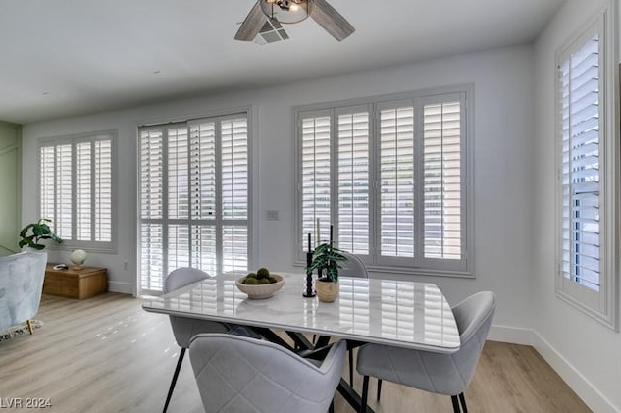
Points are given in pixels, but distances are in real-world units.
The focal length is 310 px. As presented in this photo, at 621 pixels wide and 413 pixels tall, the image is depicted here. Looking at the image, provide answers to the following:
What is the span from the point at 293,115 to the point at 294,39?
99 centimetres

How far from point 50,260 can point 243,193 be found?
12.7ft

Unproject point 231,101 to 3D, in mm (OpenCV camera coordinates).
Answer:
(-998, -1319, 3895)

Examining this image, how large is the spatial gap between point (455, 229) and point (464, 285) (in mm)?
543

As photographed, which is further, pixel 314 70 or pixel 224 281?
pixel 314 70

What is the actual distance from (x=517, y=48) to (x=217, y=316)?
129 inches

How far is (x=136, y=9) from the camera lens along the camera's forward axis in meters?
2.23

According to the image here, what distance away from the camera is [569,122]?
2143mm

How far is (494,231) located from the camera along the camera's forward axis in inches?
112

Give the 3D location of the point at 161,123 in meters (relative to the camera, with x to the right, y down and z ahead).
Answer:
(-2.07, -1.16, 4.30)

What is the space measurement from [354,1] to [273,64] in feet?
3.89

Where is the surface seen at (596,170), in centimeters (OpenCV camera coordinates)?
(171, -22, 185)

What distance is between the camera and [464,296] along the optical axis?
9.62 ft

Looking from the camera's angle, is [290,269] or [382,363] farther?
[290,269]

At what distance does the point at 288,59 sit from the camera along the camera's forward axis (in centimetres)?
301

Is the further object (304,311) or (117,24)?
(117,24)

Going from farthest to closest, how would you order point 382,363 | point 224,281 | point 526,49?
point 526,49 > point 224,281 > point 382,363

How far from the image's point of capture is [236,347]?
3.46ft

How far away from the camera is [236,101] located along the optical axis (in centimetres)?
386

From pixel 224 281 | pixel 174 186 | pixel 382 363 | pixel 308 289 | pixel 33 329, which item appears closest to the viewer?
pixel 382 363

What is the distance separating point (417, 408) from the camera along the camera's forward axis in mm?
1965

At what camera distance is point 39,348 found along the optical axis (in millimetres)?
2820

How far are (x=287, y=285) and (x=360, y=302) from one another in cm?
56
